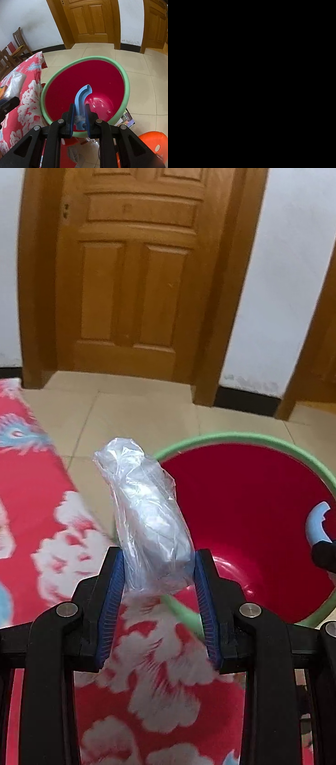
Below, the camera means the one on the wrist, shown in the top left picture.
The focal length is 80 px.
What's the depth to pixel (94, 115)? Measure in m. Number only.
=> 0.093
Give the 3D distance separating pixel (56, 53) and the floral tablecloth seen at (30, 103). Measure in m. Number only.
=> 1.482
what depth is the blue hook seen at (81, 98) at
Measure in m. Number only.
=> 0.126
